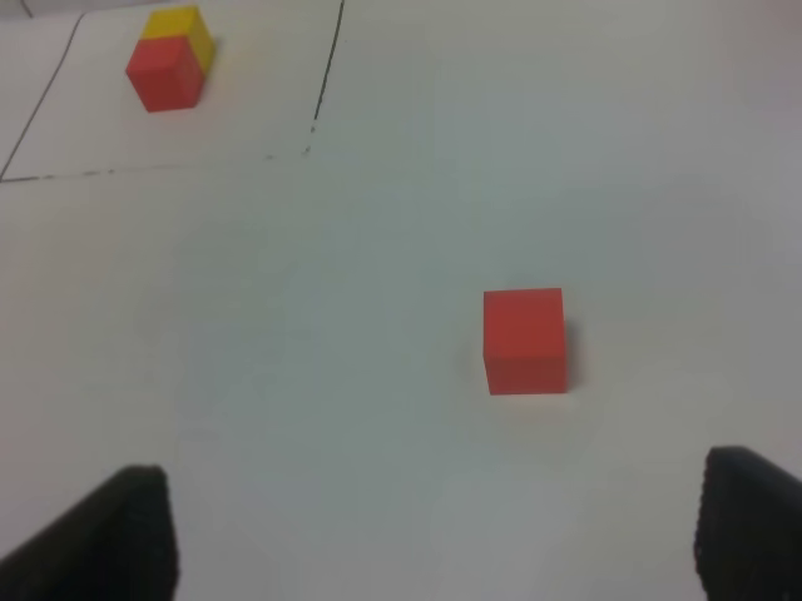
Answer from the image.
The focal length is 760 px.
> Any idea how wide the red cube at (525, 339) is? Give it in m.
0.040 meters.
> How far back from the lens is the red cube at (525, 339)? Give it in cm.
37.3 centimeters.
